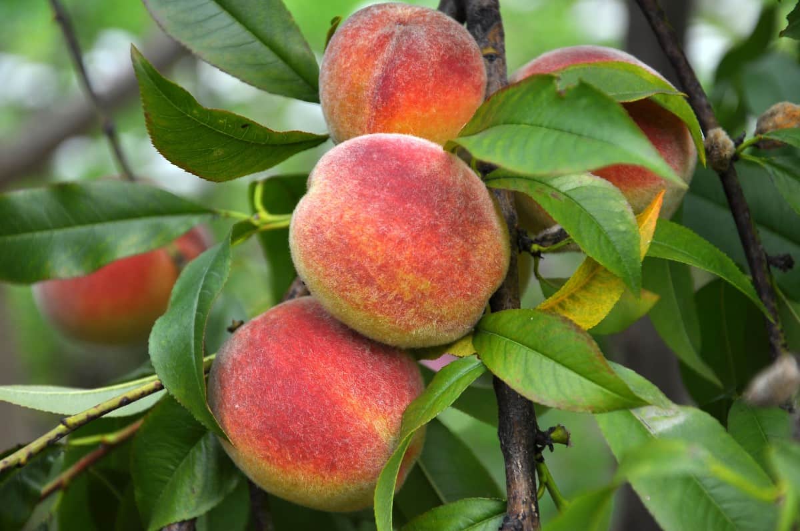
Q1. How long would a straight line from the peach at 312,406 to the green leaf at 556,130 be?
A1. 12.0 centimetres

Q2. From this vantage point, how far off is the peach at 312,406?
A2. 39.7 centimetres

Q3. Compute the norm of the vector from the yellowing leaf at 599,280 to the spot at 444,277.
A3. 4.9 centimetres

